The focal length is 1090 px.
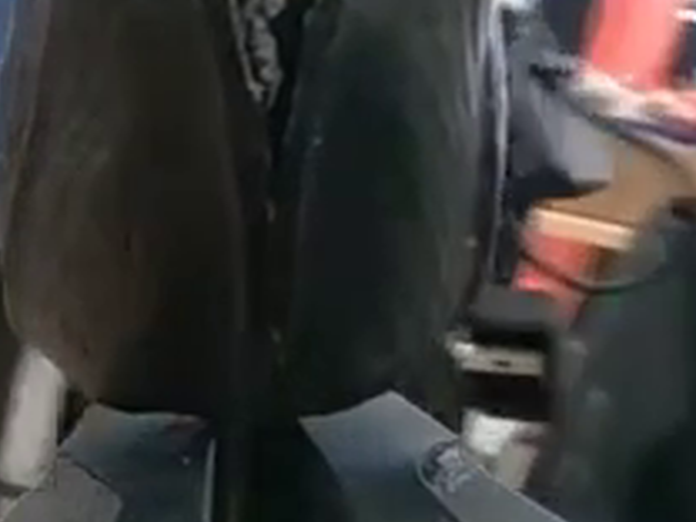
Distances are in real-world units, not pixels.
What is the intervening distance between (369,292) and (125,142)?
23 mm

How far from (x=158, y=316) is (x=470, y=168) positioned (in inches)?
1.14

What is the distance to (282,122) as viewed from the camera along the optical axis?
0.088 metres

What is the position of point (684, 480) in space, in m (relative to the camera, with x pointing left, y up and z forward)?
(-0.582, -0.389, 2.133)

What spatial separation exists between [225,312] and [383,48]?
0.080ft

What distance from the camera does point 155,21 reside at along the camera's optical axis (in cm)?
8.3

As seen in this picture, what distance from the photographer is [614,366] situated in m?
2.238

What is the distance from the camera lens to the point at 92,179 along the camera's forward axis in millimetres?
86

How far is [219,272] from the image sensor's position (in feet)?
0.281

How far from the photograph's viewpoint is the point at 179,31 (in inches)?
3.26

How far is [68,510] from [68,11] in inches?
1.60

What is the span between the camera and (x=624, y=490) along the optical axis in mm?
2188

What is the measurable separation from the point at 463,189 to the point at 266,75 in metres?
0.019

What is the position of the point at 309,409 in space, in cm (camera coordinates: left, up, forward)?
(0.3, -1.1, 8.5)

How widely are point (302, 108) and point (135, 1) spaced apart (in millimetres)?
16

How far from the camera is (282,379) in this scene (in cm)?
8.7

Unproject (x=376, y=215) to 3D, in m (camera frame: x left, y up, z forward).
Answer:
(-0.002, 0.004, 0.089)

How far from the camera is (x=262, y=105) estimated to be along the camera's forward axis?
0.286 ft
